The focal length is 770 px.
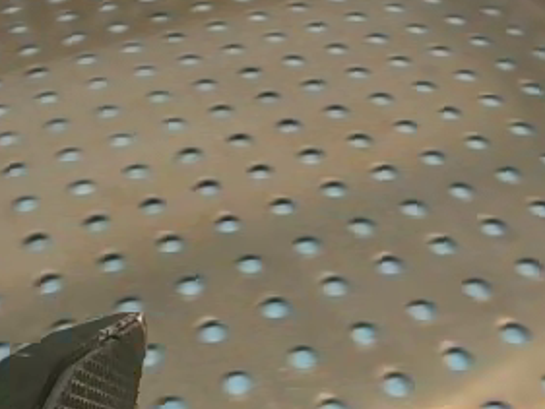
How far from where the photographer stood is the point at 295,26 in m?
0.281

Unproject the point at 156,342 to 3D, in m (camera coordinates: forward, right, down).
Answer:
(0.186, -0.028, 0.033)

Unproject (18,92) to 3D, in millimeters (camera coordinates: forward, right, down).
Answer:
(261, -84, -37)

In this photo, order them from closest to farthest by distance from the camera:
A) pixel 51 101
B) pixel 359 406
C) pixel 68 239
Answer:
pixel 359 406
pixel 68 239
pixel 51 101

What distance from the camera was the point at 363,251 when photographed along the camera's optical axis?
203mm

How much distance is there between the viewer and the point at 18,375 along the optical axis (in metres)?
0.078

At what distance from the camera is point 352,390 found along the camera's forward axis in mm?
173

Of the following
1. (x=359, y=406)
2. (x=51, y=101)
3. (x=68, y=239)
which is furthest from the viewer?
(x=51, y=101)

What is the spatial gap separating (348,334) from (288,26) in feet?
0.449

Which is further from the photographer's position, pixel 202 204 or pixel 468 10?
pixel 468 10

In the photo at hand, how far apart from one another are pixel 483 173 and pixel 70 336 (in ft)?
0.525

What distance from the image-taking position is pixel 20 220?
0.218 m

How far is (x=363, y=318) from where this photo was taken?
0.615ft

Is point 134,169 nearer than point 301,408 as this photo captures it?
No

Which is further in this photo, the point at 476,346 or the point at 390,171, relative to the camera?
the point at 390,171

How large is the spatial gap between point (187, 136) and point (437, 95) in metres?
0.081

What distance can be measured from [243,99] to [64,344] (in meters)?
0.175

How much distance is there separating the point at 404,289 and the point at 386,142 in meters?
0.058

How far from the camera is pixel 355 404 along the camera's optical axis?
6.69 inches

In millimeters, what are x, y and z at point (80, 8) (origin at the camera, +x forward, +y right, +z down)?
(296, -72, -73)

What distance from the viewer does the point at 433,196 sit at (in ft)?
0.709

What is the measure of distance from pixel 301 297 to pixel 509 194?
6.9 centimetres

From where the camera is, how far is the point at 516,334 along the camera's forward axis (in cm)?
18.4
